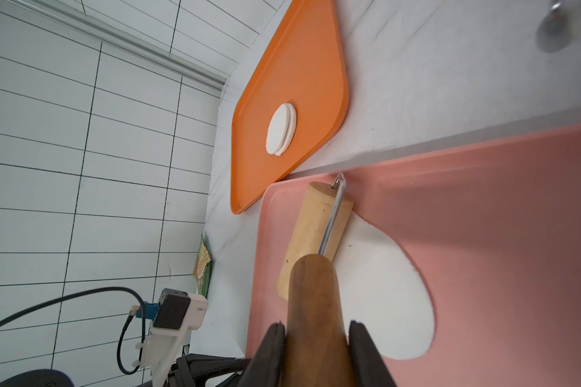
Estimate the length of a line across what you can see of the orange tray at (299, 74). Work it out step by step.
Physical span ≈ 29.9 cm
Opposite edges: (236, 213), (337, 22)
Apparent span = √((337 - 236)² + (213 - 22)²) = 216 px
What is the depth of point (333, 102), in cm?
22.5
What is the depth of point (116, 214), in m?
0.551
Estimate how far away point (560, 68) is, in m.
0.102
